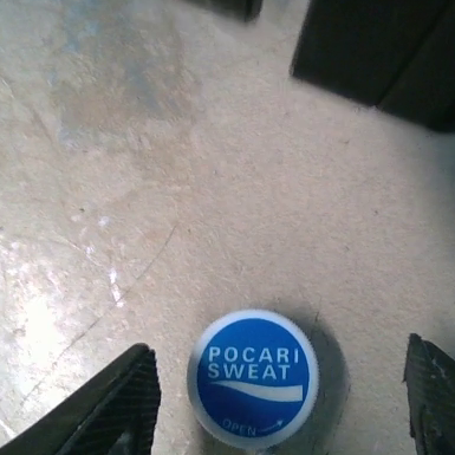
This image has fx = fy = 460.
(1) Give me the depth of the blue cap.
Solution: Looks like 4.0 inches.
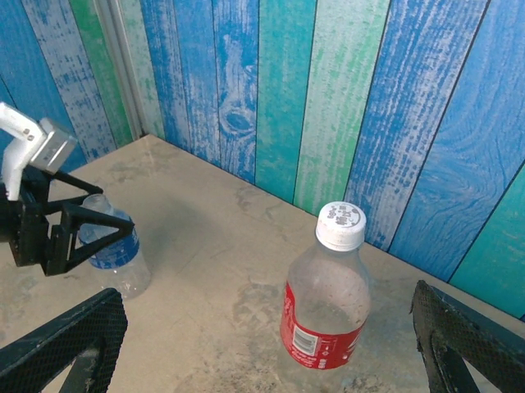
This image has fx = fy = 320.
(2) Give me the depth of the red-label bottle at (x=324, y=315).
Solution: Looks like 9.2 inches.
